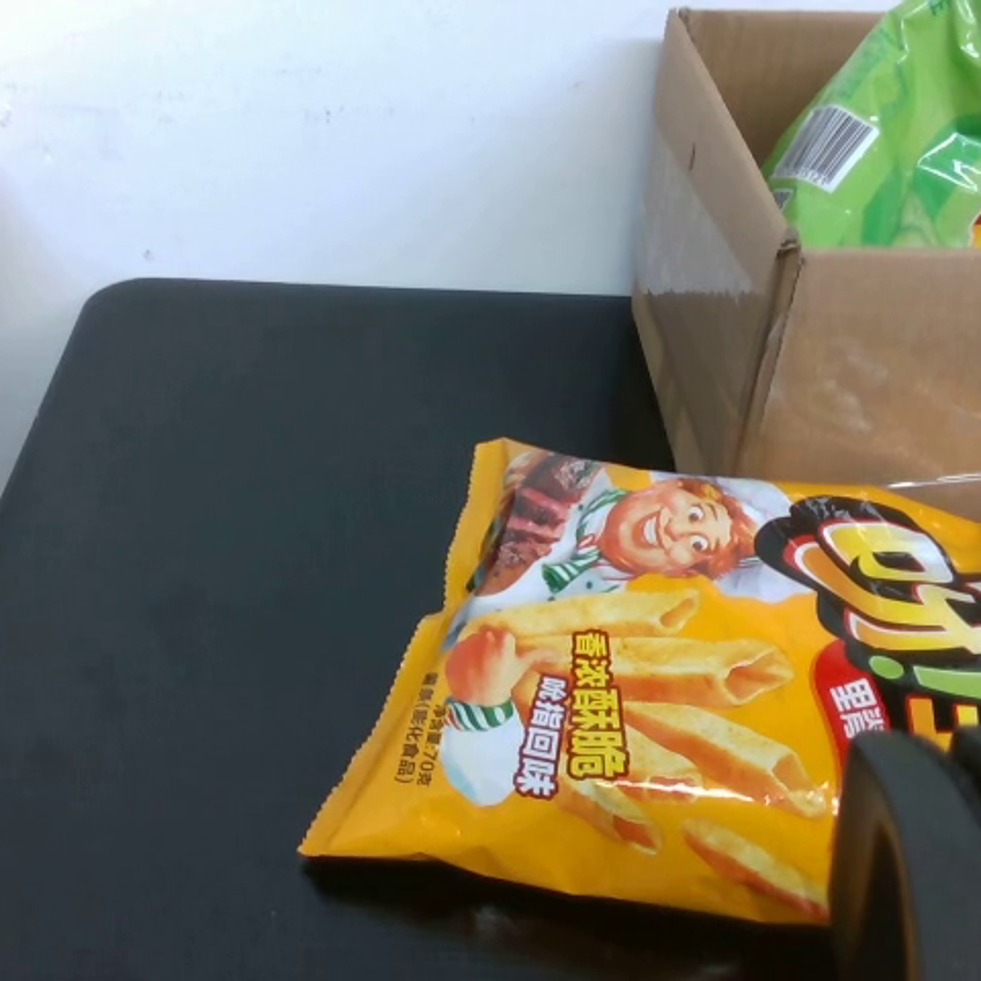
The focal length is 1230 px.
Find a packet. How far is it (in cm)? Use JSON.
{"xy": [638, 689], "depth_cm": 35.8}
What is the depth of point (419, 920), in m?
0.366
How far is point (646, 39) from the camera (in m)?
0.568
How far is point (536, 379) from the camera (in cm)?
58.7
